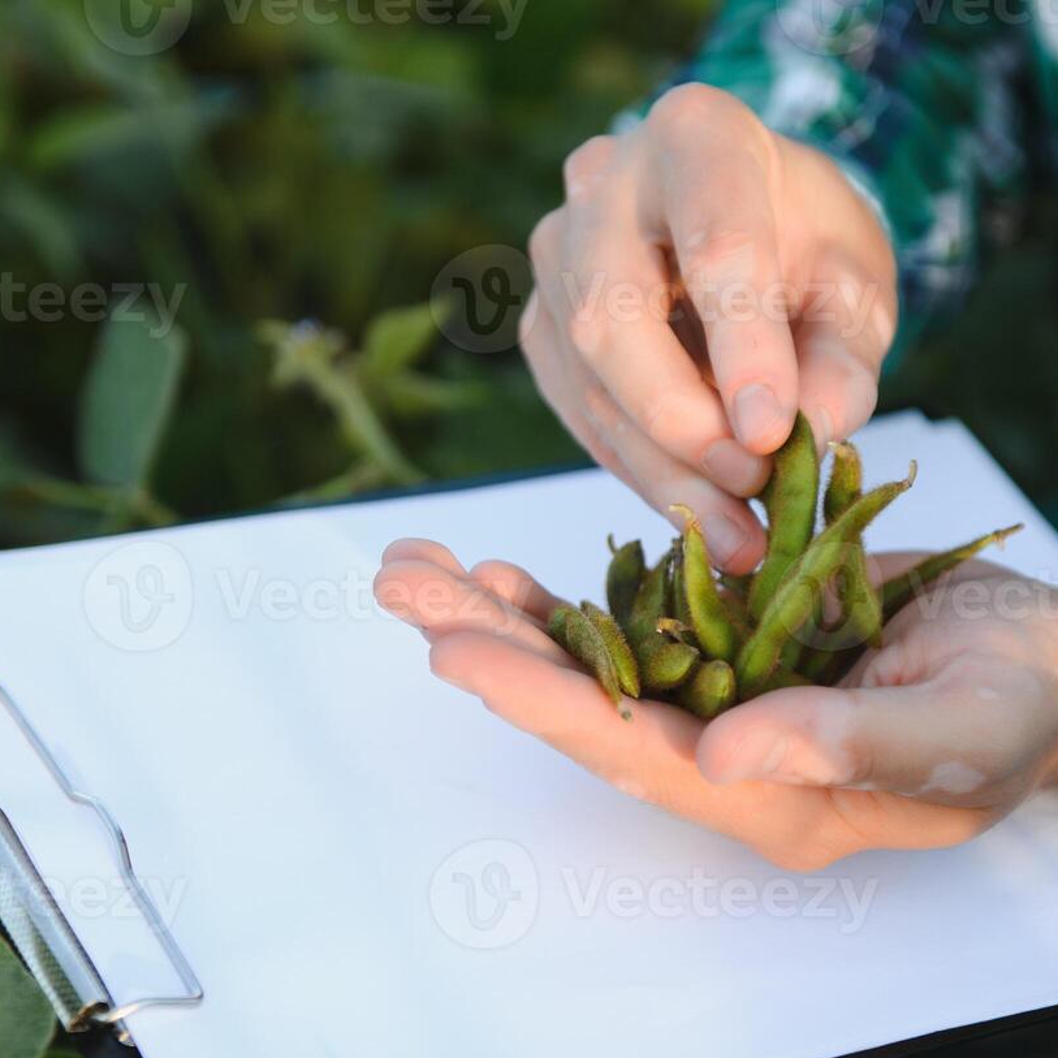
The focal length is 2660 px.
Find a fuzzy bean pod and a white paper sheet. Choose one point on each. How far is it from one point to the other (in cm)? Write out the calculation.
Fuzzy bean pod: at (808, 587), depth ~ 59.0 cm
White paper sheet: at (480, 845), depth ~ 60.8 cm
Gap in the image plane ~ 9.4 cm
Depth gap = 60.8 - 59.0 = 1.8 cm
Distance = sqrt(gap in the image plane**2 + depth gap**2) = sqrt(9.4**2 + 1.8**2) = 9.6 cm
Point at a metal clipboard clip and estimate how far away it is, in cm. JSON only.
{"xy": [18, 866], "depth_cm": 55.9}
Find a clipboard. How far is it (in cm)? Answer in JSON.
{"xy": [185, 987], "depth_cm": 55.2}
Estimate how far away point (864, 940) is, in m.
0.594
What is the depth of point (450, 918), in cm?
58.7
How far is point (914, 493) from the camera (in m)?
0.737
